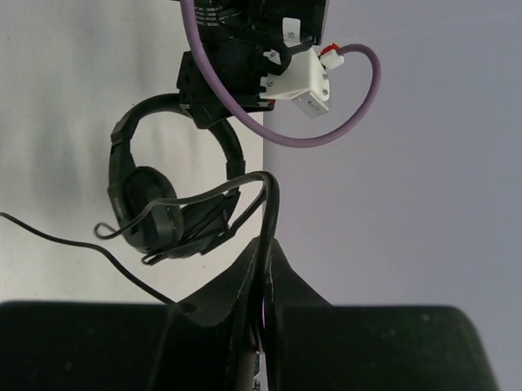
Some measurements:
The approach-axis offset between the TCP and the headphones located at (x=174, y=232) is 11 centimeters.
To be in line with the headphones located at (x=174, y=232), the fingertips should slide 10 centimeters left.
